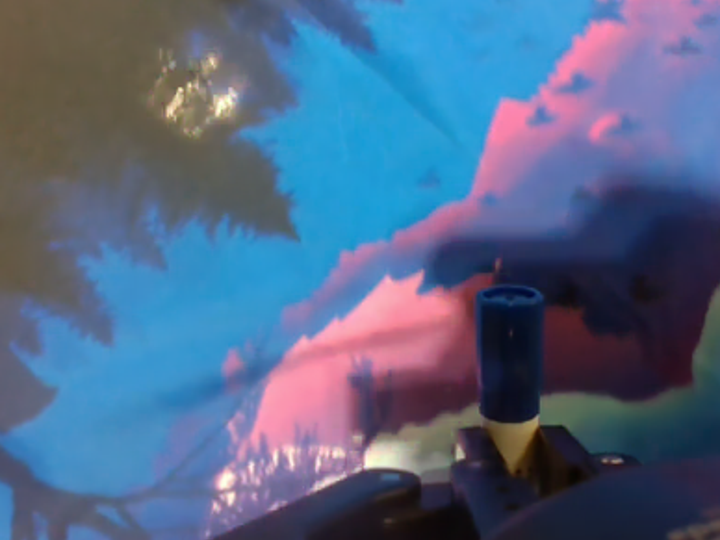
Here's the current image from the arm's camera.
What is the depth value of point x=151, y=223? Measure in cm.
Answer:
It's about 35.9cm away.
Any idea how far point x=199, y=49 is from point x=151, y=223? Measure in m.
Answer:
Roughly 0.076m.
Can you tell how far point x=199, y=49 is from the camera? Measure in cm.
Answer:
The depth is 35.0cm.
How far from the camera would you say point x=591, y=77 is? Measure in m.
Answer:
It's roughly 0.362m from the lens.
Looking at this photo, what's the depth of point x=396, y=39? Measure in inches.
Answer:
Maybe 13.9in.
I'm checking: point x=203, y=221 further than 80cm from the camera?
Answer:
Nope.
